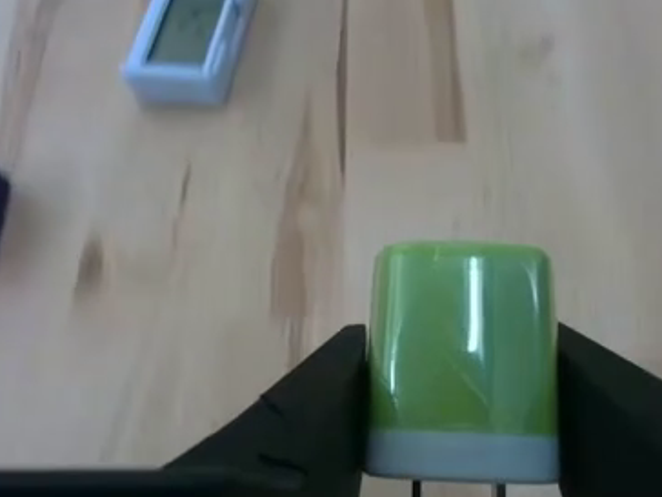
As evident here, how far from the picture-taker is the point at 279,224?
201 millimetres

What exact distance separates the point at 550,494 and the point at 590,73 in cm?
15.0

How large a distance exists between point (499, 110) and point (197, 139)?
110 millimetres

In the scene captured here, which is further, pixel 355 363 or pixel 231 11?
pixel 231 11

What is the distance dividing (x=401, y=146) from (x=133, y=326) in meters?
0.106

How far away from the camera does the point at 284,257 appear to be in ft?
0.641

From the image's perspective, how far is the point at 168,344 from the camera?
0.188 metres

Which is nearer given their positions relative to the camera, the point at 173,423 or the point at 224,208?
the point at 173,423

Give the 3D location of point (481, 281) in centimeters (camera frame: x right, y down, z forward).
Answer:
(2.2, 0.5, 8.6)

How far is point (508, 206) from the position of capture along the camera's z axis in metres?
0.193

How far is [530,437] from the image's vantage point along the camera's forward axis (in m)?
0.079

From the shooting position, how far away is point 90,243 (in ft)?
0.679

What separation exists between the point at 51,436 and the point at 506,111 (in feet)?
0.590

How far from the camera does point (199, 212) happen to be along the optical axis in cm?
20.7

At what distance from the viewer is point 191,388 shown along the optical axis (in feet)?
0.593

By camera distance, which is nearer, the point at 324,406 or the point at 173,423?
the point at 324,406

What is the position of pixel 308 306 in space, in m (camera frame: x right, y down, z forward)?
(-0.006, 0.018, 0.187)
